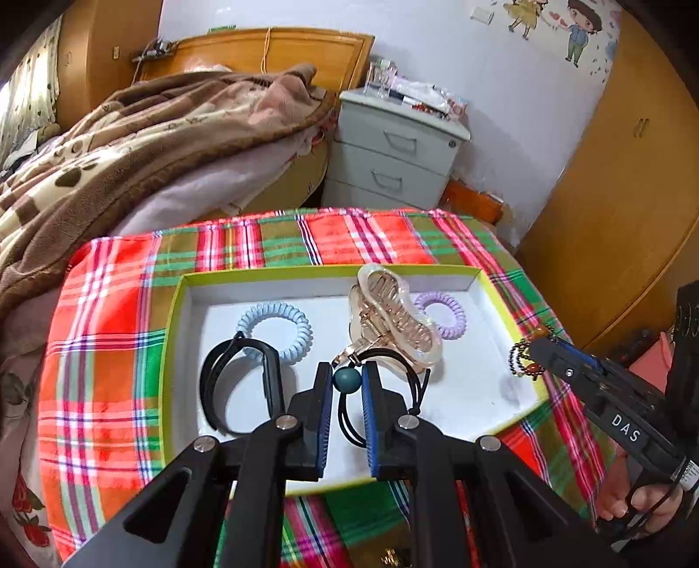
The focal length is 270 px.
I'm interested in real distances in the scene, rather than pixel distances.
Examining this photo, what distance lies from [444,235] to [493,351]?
6.70 inches

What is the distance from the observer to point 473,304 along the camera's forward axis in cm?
26.2

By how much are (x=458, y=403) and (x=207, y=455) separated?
188mm

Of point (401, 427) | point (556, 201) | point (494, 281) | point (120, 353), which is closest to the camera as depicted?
point (401, 427)

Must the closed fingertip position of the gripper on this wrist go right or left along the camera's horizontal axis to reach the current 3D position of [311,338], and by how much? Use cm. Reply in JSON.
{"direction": "left", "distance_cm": 2.6}

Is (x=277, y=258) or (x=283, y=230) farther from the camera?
(x=283, y=230)

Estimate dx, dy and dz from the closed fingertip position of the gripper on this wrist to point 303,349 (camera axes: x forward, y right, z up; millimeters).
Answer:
(61, -30, -1)

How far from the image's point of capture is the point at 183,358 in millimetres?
157

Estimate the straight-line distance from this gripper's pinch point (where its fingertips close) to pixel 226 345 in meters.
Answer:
0.079

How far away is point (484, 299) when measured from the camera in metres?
0.250

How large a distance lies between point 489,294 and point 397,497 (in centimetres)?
20.4

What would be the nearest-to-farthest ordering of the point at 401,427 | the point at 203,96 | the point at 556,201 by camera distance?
the point at 401,427 < the point at 203,96 < the point at 556,201

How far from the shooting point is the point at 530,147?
0.882m

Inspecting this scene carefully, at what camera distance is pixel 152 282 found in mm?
193

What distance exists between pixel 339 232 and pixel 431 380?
177 millimetres

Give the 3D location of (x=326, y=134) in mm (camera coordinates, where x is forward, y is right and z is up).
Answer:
(742, -63, 531)

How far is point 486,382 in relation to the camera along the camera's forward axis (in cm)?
20.6

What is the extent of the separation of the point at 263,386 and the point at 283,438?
0.092m

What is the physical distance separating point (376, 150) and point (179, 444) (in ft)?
2.766

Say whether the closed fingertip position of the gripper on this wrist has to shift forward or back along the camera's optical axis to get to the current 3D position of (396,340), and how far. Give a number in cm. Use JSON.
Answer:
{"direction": "forward", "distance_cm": 4.3}

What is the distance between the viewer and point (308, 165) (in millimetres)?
718

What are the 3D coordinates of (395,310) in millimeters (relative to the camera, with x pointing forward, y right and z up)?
(193, 36, -7)

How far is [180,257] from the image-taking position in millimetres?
217

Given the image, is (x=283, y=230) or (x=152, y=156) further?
(x=152, y=156)

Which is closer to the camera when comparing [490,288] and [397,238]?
[490,288]

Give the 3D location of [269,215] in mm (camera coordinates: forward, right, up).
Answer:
(285, -86, 96)

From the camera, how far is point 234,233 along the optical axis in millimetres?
255
